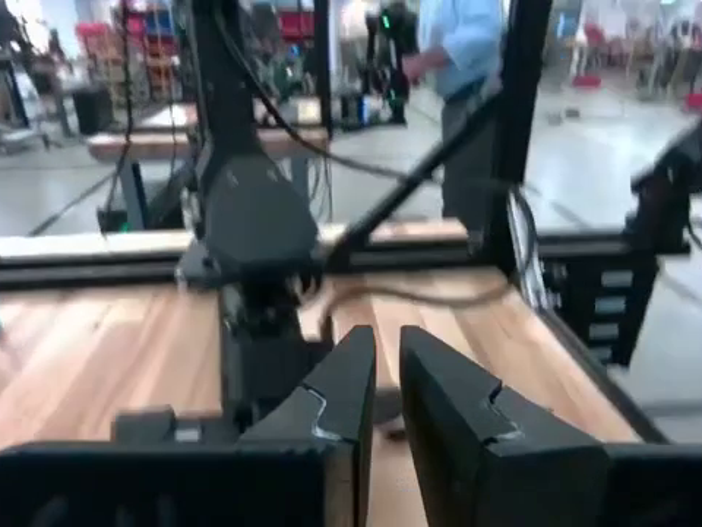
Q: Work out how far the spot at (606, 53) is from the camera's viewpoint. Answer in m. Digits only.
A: 4.833
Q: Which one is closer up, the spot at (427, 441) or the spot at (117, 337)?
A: spot at (427, 441)
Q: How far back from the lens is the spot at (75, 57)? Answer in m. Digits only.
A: 4.602
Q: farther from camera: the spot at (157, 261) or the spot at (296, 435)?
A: spot at (157, 261)
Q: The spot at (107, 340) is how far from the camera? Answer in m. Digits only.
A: 0.503
